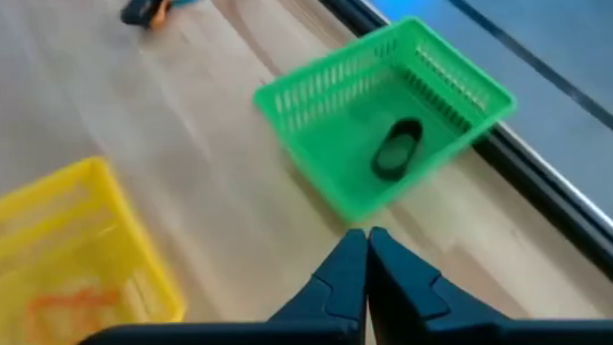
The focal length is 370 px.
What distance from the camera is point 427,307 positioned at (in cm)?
6.0

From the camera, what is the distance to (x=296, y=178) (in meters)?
0.282

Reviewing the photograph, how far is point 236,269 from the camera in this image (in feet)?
0.809

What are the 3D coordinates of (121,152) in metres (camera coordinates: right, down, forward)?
(-0.139, -0.015, 0.291)

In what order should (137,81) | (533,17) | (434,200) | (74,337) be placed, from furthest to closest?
(533,17) > (137,81) > (434,200) > (74,337)

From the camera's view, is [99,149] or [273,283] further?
[99,149]

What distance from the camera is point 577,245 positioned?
0.254 metres

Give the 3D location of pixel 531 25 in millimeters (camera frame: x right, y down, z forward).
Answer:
(1093, -714, 1726)

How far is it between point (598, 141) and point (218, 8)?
1602 millimetres

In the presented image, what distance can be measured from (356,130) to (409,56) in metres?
0.078

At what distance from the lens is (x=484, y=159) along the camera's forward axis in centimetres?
29.1

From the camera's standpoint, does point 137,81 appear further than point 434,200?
Yes

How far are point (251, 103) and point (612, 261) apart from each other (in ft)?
0.966

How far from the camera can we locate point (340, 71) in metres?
0.283

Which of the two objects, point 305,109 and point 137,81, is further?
point 137,81

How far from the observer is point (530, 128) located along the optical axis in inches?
55.45

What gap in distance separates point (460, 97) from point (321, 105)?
0.357 ft

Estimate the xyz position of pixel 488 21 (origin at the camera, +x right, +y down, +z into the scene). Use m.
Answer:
(0.877, -0.731, 1.735)

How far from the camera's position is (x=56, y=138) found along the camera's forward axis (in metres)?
0.297

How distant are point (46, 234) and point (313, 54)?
0.249 metres

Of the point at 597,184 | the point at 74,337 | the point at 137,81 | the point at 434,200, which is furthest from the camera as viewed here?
the point at 597,184

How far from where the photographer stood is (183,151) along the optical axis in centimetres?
29.3

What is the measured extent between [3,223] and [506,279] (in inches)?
12.07
